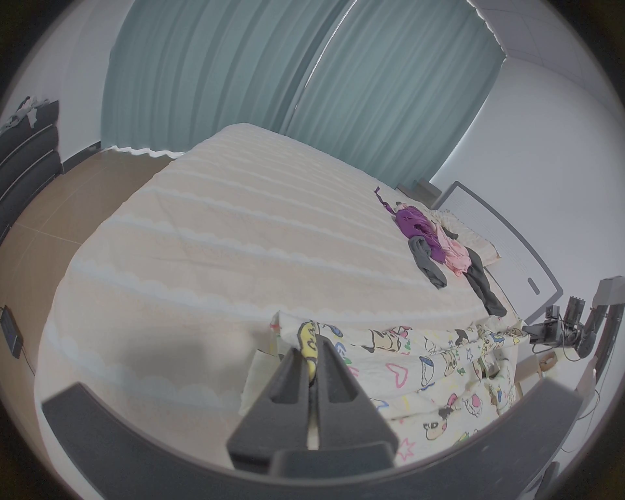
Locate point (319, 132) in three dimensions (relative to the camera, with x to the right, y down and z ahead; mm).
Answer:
(59, -939, 1179)

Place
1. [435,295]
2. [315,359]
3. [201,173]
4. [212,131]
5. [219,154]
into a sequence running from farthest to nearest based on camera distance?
[212,131] → [219,154] → [435,295] → [201,173] → [315,359]

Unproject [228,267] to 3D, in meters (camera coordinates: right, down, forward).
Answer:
(-0.086, 0.018, 0.164)

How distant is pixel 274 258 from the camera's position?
0.654 feet

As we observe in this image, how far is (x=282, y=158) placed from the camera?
0.515 meters

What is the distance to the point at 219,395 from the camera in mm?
85

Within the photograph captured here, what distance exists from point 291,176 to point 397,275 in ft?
1.147

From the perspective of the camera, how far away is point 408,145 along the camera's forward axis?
137.6cm

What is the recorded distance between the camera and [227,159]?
34.9cm

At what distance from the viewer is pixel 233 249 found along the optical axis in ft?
0.598

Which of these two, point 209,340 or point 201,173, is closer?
point 209,340

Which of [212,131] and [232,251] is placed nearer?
[232,251]

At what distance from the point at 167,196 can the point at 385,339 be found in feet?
1.100

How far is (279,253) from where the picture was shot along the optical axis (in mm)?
210

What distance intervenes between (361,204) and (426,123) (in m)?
1.591

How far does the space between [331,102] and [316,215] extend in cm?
126.4

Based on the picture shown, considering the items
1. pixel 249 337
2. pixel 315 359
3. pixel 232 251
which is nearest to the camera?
pixel 315 359

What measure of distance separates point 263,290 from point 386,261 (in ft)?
0.815

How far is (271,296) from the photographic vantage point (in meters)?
0.162

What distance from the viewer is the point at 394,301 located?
0.782ft

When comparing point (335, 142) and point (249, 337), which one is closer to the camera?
point (249, 337)

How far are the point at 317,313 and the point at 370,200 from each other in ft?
1.800

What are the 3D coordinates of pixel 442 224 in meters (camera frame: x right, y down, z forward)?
(1.082, -0.211, 1.176)
